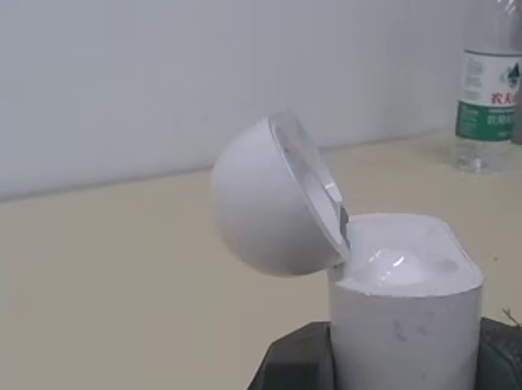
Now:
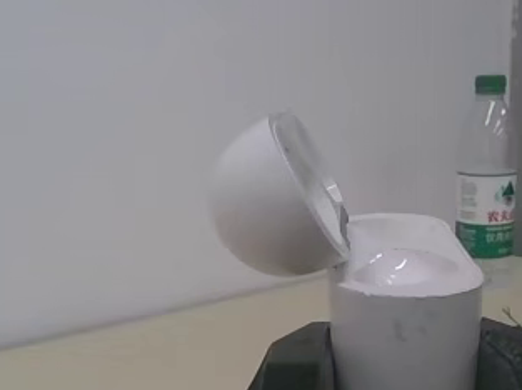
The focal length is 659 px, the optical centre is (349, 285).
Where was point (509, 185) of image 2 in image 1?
[515, 67]
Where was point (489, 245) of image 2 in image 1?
[489, 127]
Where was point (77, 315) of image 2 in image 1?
[80, 172]
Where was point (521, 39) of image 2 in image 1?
out of view
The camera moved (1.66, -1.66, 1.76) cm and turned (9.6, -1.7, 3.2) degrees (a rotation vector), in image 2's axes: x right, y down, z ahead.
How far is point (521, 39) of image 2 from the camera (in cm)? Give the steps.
Same point in image 1: out of view, so can't triangulate
Depth by eye: about 85.9 cm
